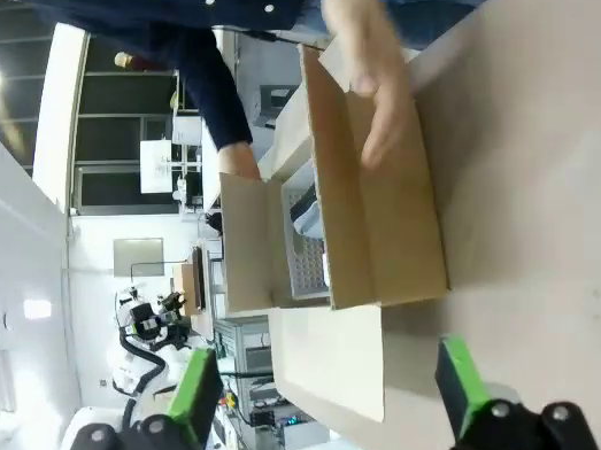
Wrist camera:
[INFO] depth at the box near (x=388, y=224): 16.5 inches.
[INFO] distance between pixel (x=545, y=248) and the box near (x=388, y=224): 6.2 inches.
[INFO] camera depth of pixel (x=436, y=270): 17.1 inches.
[INFO] camera-nearest of pixel (x=557, y=278) and pixel (x=493, y=161): Pixel (x=557, y=278).
